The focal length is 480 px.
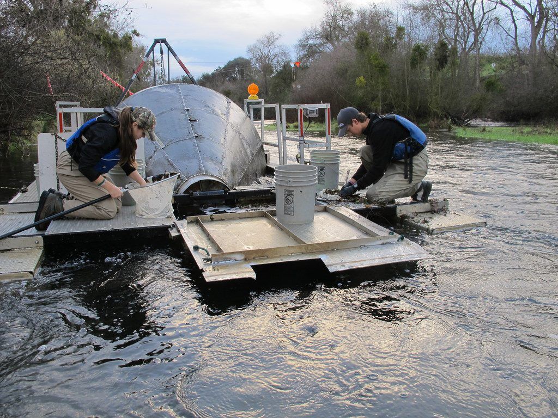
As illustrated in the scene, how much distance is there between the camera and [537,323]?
3826 mm

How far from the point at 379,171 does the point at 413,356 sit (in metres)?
3.53

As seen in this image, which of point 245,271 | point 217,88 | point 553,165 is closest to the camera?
point 245,271

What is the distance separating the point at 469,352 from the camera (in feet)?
11.2

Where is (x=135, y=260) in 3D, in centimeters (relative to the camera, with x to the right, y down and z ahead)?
(-161, 58, 542)

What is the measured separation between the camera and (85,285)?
4.70 m

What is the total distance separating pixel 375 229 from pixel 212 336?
7.89ft

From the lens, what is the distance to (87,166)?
543cm

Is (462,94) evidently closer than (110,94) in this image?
No

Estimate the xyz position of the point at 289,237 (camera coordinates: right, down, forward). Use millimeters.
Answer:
(117, 308, 5312)

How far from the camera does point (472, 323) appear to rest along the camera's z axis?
3.84 m

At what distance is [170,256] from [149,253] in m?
0.28

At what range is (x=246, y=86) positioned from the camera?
2542 inches

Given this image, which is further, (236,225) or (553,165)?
(553,165)

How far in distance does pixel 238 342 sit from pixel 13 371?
153cm

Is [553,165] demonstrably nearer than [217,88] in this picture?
Yes

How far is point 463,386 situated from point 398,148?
4101mm

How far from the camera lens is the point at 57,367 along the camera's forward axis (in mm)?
3289

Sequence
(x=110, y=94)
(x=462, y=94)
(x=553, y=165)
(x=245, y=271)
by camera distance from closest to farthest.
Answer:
1. (x=245, y=271)
2. (x=553, y=165)
3. (x=110, y=94)
4. (x=462, y=94)

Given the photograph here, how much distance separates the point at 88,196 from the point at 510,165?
10.5 m

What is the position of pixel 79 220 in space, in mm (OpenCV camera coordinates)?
(-2482, 139, 6012)

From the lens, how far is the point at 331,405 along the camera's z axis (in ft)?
9.57

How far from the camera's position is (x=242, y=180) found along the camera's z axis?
8.70m
